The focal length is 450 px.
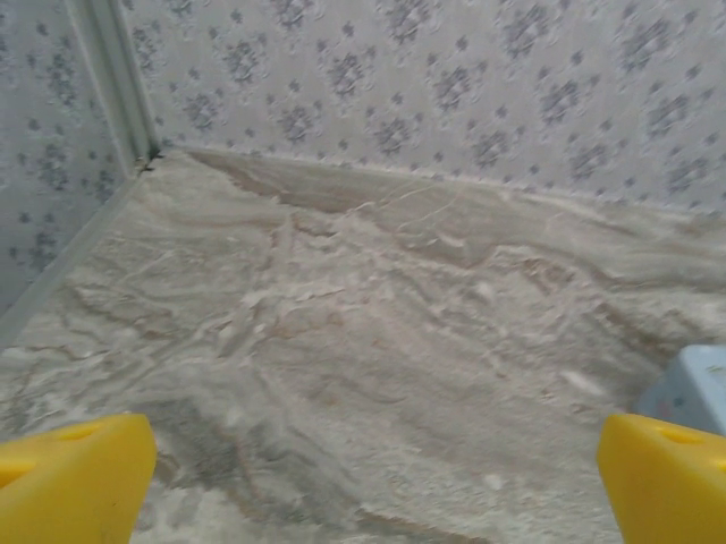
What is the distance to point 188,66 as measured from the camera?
0.498 m

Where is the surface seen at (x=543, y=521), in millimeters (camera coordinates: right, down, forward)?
(108, 153, 270)

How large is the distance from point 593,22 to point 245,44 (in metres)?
0.352

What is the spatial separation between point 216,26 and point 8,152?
233 mm

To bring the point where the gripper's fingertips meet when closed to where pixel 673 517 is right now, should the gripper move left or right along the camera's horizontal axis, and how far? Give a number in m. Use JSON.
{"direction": "right", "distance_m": 0.048}

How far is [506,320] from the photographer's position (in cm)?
38.3

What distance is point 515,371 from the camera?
1.137 ft

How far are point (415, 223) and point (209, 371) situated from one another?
25.1cm

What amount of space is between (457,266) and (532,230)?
109 millimetres

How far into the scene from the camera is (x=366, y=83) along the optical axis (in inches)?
19.20

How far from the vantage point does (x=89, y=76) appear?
473mm

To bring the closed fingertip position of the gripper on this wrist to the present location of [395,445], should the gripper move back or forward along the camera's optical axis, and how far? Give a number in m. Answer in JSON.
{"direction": "forward", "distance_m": 0.205}

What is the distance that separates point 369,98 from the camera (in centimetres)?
49.8

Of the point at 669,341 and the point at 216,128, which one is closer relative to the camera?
the point at 669,341

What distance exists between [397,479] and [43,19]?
499mm

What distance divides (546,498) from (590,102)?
0.398 metres

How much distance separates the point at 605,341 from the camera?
374mm

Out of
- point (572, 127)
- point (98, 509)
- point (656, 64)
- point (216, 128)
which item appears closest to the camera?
point (98, 509)

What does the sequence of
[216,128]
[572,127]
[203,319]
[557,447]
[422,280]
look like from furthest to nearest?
[216,128], [572,127], [422,280], [203,319], [557,447]

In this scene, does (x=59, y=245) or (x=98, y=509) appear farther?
(x=59, y=245)

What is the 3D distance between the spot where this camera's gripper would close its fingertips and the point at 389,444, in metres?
0.221

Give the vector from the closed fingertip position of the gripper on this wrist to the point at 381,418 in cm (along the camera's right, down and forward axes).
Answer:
(0.8, 6.7, 21.8)

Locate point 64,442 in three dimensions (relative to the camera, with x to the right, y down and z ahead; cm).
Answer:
(-5.3, 2.9, 7.6)

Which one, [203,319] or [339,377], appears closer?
[339,377]

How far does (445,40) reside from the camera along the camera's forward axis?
447 millimetres

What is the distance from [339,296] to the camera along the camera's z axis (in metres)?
0.389

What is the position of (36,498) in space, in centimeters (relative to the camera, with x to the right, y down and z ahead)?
(-4.8, 3.3, 6.4)
